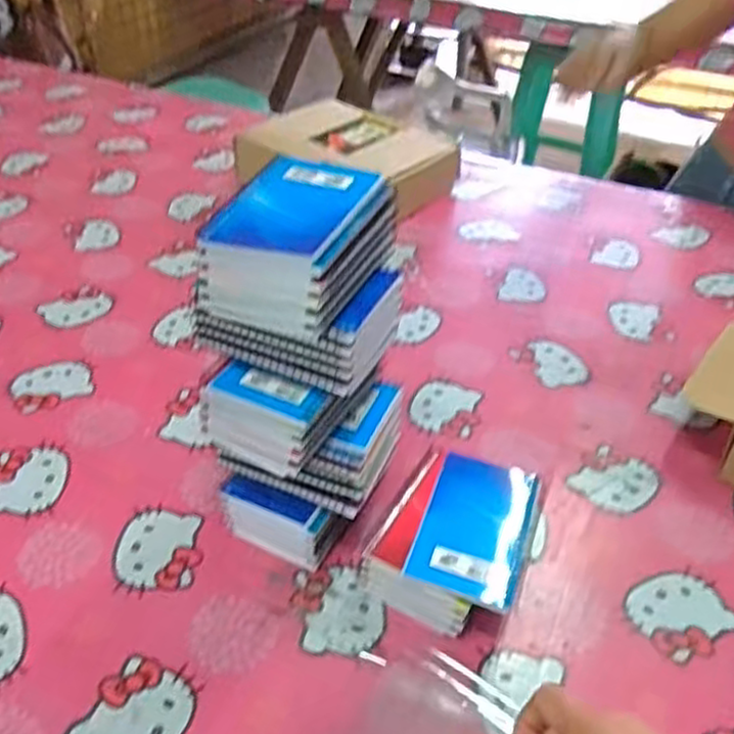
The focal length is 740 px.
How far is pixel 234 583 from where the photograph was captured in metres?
0.609

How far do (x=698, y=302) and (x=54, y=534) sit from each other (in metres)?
0.779

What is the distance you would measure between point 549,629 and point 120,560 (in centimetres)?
35.4

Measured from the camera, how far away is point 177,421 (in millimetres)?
740

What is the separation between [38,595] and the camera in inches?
23.50

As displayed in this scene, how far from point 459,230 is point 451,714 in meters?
0.691

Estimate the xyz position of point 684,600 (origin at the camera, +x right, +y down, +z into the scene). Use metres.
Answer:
(0.259, 0.190, 0.605)

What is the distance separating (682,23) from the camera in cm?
105.2

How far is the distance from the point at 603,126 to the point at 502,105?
0.374 meters

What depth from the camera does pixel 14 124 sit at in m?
1.316

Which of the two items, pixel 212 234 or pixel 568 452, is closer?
pixel 212 234

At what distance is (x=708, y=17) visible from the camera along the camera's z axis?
104.5 cm

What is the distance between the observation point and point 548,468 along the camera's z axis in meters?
0.711

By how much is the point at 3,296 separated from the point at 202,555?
0.472 meters

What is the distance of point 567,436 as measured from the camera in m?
0.743

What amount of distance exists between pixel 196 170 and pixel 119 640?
0.804 meters

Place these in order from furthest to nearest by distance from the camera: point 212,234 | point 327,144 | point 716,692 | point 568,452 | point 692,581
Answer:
point 327,144 > point 568,452 > point 692,581 > point 716,692 > point 212,234

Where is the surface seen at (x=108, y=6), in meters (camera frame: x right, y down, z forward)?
(-0.769, -1.074, 2.212)

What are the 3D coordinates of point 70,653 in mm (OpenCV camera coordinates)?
(-225, 217, 563)

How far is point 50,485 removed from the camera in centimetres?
68.6

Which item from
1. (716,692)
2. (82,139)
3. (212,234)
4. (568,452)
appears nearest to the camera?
(212,234)

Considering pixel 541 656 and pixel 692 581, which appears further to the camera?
pixel 692 581
